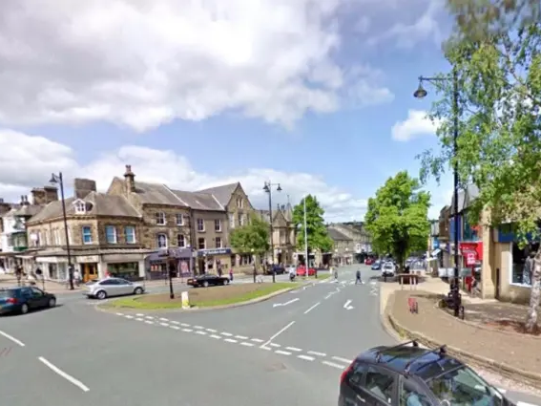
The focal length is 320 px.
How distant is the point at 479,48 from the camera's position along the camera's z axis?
31.9 ft

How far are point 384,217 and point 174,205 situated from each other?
24.9 m

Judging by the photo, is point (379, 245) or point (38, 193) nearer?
point (379, 245)

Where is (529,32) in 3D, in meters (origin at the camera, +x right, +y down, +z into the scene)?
(7.64, -5.05, 9.35)

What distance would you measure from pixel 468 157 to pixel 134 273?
35199mm

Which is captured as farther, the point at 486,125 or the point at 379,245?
the point at 379,245

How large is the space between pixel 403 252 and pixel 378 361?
2915 centimetres

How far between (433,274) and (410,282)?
13.6 meters

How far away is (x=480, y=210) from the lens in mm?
10881

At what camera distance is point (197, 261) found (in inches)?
1669

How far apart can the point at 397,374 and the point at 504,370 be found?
170 inches

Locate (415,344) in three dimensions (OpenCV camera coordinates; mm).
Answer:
(2573, 2503, 5672)

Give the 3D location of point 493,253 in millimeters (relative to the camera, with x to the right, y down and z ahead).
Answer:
(12641, 2864, 17970)

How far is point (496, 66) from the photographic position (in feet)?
31.4

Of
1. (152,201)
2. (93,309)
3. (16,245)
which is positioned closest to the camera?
(93,309)

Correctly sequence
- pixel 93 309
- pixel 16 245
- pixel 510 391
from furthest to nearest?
1. pixel 16 245
2. pixel 93 309
3. pixel 510 391

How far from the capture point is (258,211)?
60539 millimetres

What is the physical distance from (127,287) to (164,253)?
14.5 meters

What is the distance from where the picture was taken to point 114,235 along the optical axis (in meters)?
35.6

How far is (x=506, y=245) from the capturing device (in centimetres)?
1692

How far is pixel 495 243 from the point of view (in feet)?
58.3

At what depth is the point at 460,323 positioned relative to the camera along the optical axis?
11002 mm

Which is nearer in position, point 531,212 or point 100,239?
point 531,212
